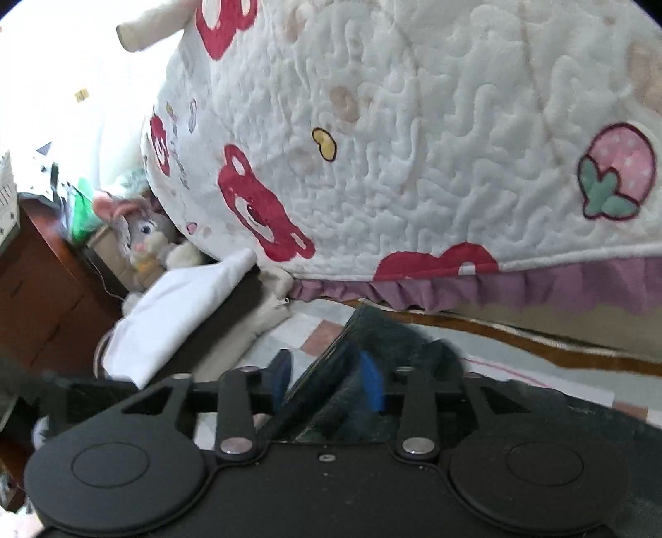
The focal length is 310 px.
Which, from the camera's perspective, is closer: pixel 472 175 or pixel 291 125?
pixel 472 175

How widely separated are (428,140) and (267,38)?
0.209 metres

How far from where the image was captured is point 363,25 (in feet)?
0.594

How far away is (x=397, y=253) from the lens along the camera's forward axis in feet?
1.146

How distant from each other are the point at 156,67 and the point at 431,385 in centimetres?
141.6

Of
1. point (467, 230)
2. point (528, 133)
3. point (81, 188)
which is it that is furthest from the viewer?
point (81, 188)

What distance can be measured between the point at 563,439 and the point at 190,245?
0.867 metres

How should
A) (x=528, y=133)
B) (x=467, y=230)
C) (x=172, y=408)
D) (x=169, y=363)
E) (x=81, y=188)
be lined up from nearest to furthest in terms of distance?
1. (x=172, y=408)
2. (x=528, y=133)
3. (x=467, y=230)
4. (x=169, y=363)
5. (x=81, y=188)

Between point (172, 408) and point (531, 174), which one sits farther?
point (531, 174)

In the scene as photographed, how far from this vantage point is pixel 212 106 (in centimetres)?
39.5

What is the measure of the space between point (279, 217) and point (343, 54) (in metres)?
0.296

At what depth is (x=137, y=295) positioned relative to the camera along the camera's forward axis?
2.492ft

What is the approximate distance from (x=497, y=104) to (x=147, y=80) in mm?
1329

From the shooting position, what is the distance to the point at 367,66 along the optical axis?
208 millimetres

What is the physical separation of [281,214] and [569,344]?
1.403ft

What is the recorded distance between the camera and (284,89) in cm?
28.3

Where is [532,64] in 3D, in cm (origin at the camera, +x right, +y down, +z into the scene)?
(12.6, -14.0, 12.5)

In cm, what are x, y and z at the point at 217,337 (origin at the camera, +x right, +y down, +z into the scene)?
(-18.8, 8.3, 47.2)

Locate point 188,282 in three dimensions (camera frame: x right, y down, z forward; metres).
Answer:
(-0.269, -0.006, 0.528)

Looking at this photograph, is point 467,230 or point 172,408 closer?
point 172,408

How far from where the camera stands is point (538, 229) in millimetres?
206

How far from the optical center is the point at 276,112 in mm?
315

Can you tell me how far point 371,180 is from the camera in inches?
11.72
